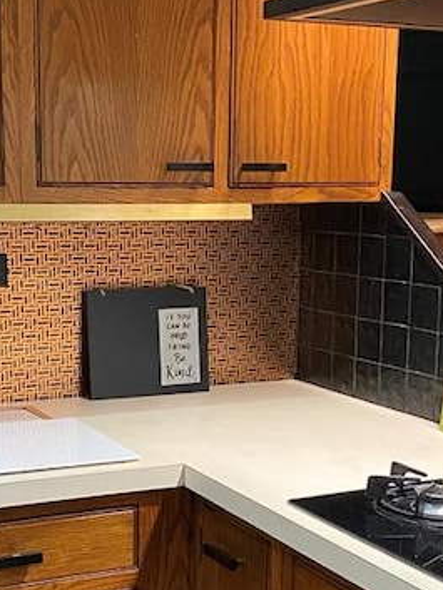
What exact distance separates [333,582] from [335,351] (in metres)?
1.02

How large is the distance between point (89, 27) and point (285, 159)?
0.49m

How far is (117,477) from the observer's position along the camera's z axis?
1.88 metres

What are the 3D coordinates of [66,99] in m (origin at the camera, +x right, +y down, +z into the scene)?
(-0.29, -0.36, 2.10)

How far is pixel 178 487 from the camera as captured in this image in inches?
77.3

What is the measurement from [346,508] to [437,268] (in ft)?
2.40

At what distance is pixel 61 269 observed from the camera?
245 cm

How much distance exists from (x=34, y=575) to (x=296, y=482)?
18.8 inches

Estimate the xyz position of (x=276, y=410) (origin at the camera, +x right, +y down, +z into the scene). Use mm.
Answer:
(117, 247, 2362)

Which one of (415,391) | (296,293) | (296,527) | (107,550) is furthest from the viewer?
(296,293)

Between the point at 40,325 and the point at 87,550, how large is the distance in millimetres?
673

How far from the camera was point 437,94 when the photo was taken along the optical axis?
2.48 meters

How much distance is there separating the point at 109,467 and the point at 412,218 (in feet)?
2.83

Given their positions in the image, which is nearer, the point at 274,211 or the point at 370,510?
the point at 370,510

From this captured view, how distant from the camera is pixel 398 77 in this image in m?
2.51

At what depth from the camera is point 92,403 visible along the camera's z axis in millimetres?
2420

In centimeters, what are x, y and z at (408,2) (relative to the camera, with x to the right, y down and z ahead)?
(27, -42, 165)

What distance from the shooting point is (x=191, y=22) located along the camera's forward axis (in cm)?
221

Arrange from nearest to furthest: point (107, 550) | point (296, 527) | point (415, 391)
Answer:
1. point (296, 527)
2. point (107, 550)
3. point (415, 391)

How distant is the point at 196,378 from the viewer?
101 inches

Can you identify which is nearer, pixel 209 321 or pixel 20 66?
pixel 20 66

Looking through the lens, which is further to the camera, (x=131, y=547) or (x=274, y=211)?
(x=274, y=211)

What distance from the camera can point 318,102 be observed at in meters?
2.36
